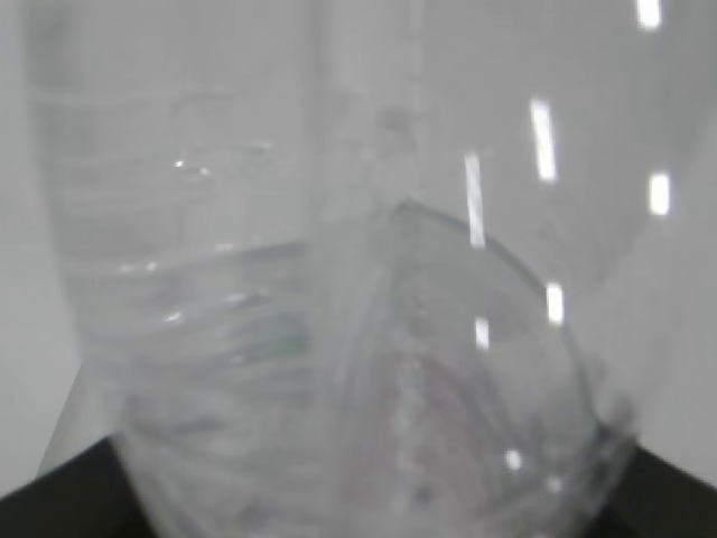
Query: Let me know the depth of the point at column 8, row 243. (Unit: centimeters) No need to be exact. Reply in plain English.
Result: The point at column 8, row 243 lies at roughly 41 cm from the camera.
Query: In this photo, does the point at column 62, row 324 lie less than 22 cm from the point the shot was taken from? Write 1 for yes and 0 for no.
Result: 0
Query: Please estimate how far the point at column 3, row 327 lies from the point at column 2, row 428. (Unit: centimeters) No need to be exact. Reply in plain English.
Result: The segment joining the point at column 3, row 327 and the point at column 2, row 428 has a length of 8 cm.
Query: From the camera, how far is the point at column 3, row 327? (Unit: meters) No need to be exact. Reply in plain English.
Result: The range from the camera to the point at column 3, row 327 is 0.41 m.
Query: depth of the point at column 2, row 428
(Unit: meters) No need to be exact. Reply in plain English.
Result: The camera is separated from the point at column 2, row 428 by 0.41 m.
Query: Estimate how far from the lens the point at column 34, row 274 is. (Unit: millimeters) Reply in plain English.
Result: The z-distance from the camera to the point at column 34, row 274 is 434 mm.
